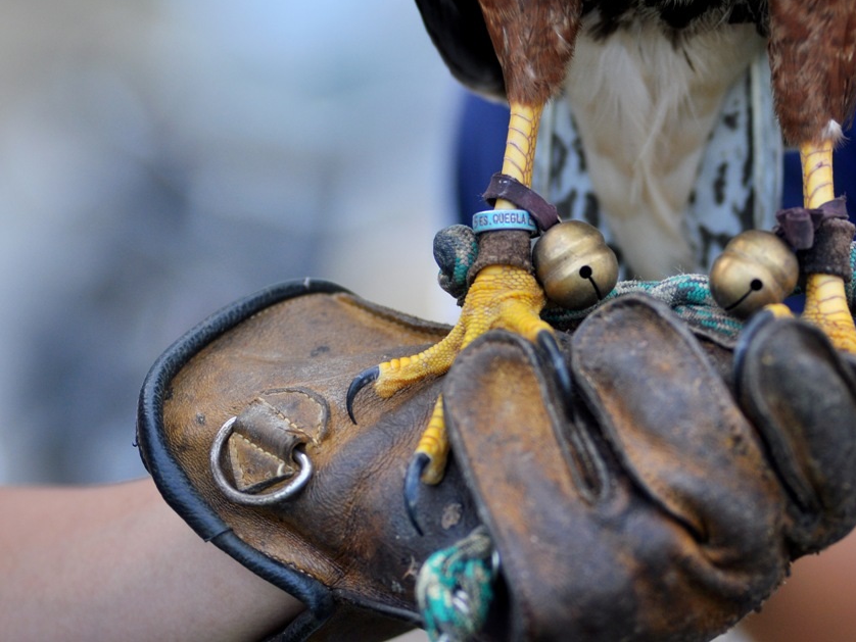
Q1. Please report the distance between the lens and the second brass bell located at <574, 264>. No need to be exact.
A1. About 275 millimetres

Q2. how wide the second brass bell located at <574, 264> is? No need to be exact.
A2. About 21 millimetres

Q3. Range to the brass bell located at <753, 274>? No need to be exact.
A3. About 260 millimetres

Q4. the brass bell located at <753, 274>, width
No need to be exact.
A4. About 20 millimetres

